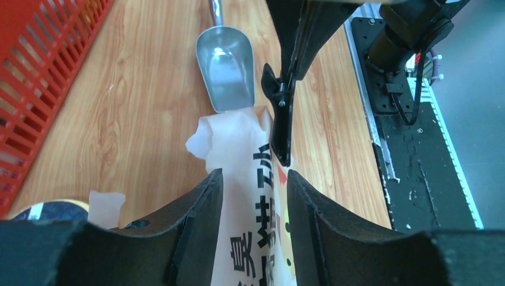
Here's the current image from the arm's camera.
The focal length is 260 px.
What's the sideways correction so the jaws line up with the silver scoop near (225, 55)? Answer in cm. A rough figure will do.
Left by 5 cm
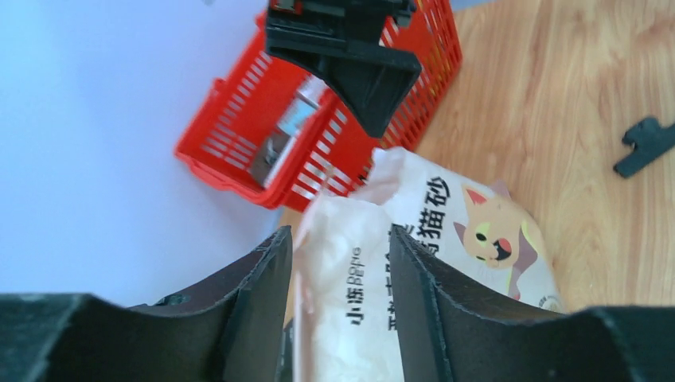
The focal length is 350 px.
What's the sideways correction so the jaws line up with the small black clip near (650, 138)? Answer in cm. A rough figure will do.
Right by 36 cm
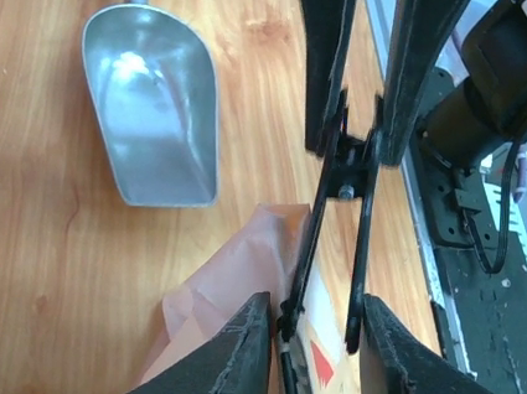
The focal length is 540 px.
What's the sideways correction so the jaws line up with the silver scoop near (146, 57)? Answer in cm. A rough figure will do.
Left by 11 cm
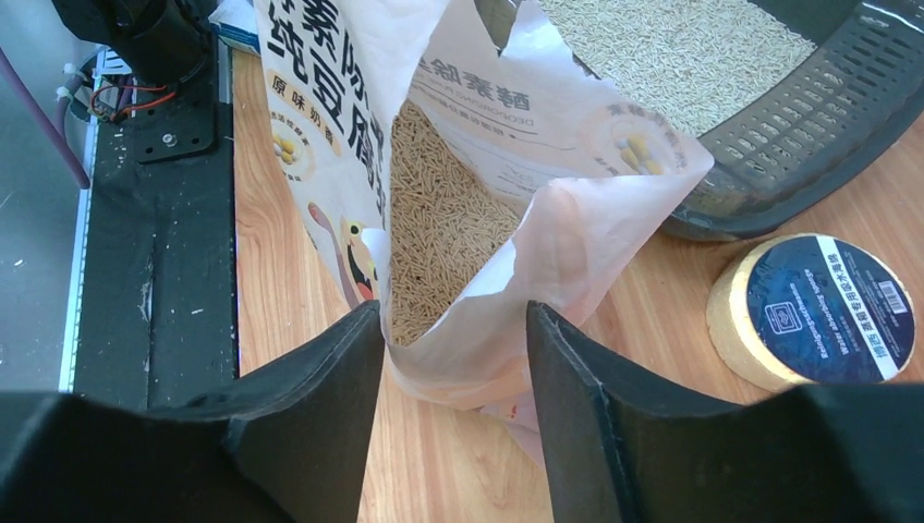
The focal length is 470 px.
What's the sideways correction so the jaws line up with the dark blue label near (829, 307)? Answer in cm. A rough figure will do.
Right by 23 cm
